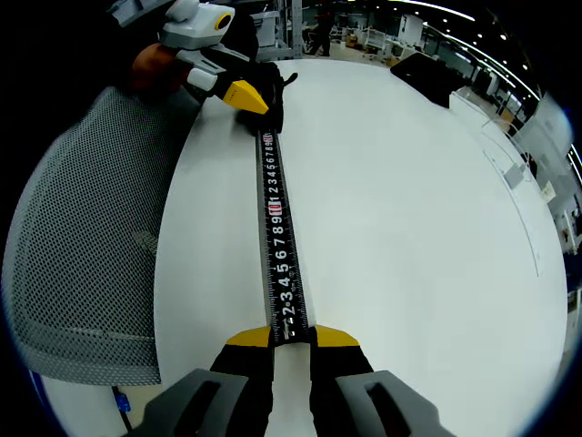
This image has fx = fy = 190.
Please tell me the depth of the point at (280, 137) as seen from the camera.
[1] 8 inches
[2] 15 inches
[1]
checking depth order, the point at (319, 131) or the point at (402, 224) nearer the camera?
[1] the point at (402, 224)
[2] the point at (319, 131)
[1]
Between the point at (251, 289) and the point at (280, 137), how far is it?
[1] 7 inches
[2] 14 inches
[1]
Q: distance between the point at (409, 164) and the point at (319, 131)?
[1] 5 inches
[2] 2 inches
[3] 9 inches
[4] 18 inches
[1]
In this picture, how far from the camera is the point at (409, 164)?
[1] 7 inches
[2] 12 inches
[1]
How far is the point at (360, 149) from where the picture was taken?
[1] 5 inches
[2] 12 inches
[3] 8 inches
[4] 18 inches
[3]
